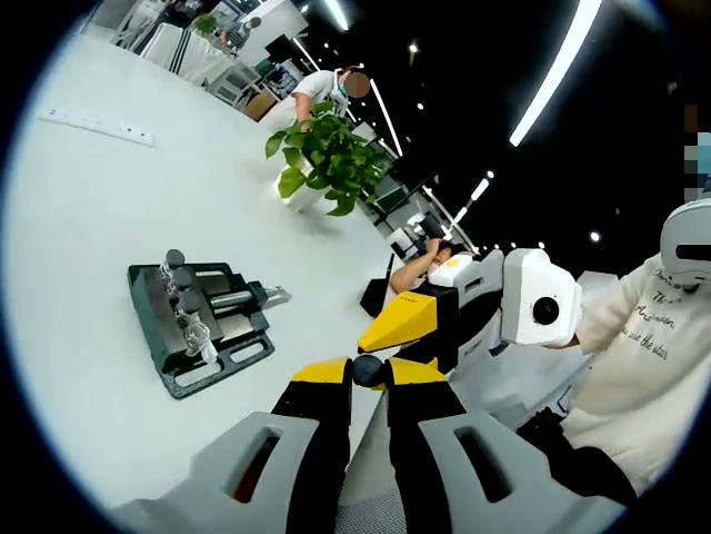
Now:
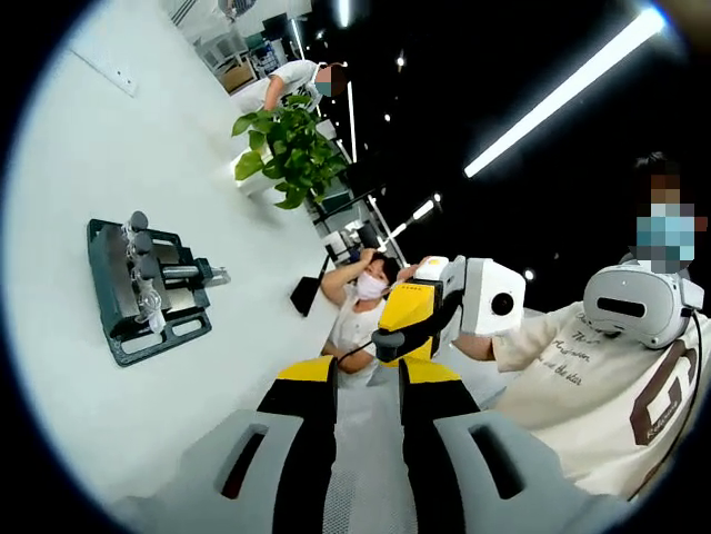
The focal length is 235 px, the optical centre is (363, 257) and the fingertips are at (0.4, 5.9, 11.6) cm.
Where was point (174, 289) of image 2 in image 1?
[227, 317]
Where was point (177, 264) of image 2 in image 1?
[228, 292]
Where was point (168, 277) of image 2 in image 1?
[217, 307]
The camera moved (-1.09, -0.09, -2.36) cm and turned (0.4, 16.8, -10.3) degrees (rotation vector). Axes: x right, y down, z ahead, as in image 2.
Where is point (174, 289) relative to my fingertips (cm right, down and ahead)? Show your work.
Same point in image 1: (227, 317)
Lens distortion: too large to triangulate
Depth ≈ 18.7 cm
Right of the camera ≈ -19.9 cm
Down from the camera ≈ 3.4 cm
Offset = (right, down, depth) − fingertips = (-19.9, 3.4, 18.7) − (0.4, 5.9, 11.6) = (-20.3, -2.5, 7.1) cm
If I closed now, would that point be between the fingertips? no
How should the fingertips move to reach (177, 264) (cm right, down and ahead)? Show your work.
Same point in image 1: (228, 292)
Lens distortion: too large to triangulate
Depth ≈ 19.9 cm
Right of the camera ≈ -20.6 cm
Down from the camera ≈ 0.7 cm
Offset = (right, down, depth) − fingertips = (-20.6, 0.7, 19.9) − (0.4, 5.9, 11.6) = (-21.0, -5.2, 8.3) cm
If I closed now, would that point be between the fingertips? no
